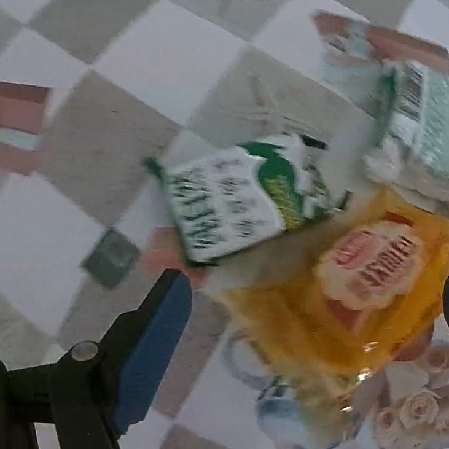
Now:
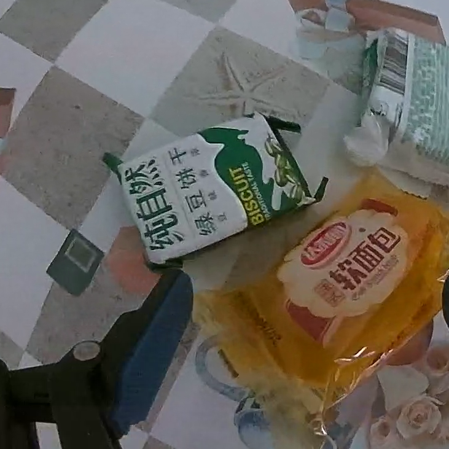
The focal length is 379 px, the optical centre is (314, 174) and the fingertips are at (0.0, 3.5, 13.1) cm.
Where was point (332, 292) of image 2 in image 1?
[362, 289]
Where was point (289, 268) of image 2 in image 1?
[325, 267]
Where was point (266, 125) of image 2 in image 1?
[301, 142]
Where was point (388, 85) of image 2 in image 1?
[405, 112]
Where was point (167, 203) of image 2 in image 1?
[210, 207]
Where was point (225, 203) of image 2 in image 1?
[263, 210]
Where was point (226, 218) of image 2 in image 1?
[263, 223]
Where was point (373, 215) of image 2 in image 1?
[392, 225]
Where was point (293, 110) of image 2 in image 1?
[318, 129]
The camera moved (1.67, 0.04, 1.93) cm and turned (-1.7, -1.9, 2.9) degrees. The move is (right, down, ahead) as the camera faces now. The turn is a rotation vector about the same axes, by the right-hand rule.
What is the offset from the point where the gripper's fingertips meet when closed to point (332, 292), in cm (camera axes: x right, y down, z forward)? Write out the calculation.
Match in image 1: (362, 289)
Lens distortion: small
Corrected for the turn = (362, 289) rotated by (1.7, 1.9, -2.9) degrees = (380, 274)
Shift in x = 380 - 332 = 48 px
Pixels from centre = 380 - 314 = 66 px
Depth = (focal length * move right - pixels from centre * move ahead) / shift = (379 * 1.67 - 66 * 1.93) / 48 = (632.93 - 127.38) / 48 = 505.55 / 48 = 10.5 cm
Right of the camera = (x - centre x) * depth / focal length = (332 - 314) * 10.5 / 379 = 0.5 cm
Down from the camera = (y - centre y) * depth / focal length = (292 - 174) * 10.5 / 379 = 3.3 cm
From the fingertips = (right, down, depth) - fingertips = (0.5, 3.3, 10.5) - (0.0, 3.5, 13.1) = (0.5, -0.2, -2.6) cm
Would closing now pinch that exact spot? yes
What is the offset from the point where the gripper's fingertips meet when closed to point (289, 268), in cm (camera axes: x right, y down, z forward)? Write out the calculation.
Match in image 1: (325, 267)
Lens distortion: small
Corrected for the turn = (325, 267) rotated by (1.7, 1.9, -2.9) degrees = (342, 254)
Shift in x = 342 - 289 = 53 px
Pixels from centre = 342 - 314 = 28 px
Depth = (focal length * move right - pixels from centre * move ahead) / shift = (379 * 1.67 - 28 * 1.93) / 53 = (632.93 - 54.04) / 53 = 578.89 / 53 = 10.9 cm
Right of the camera = (x - centre x) * depth / focal length = (289 - 314) * 10.9 / 379 = -0.7 cm
Down from the camera = (y - centre y) * depth / focal length = (268 - 174) * 10.9 / 379 = 2.7 cm
From the fingertips = (right, down, depth) - fingertips = (-0.7, 2.7, 10.9) - (0.0, 3.5, 13.1) = (-0.7, -0.8, -2.2) cm
Would closing now pinch that exact spot? maybe
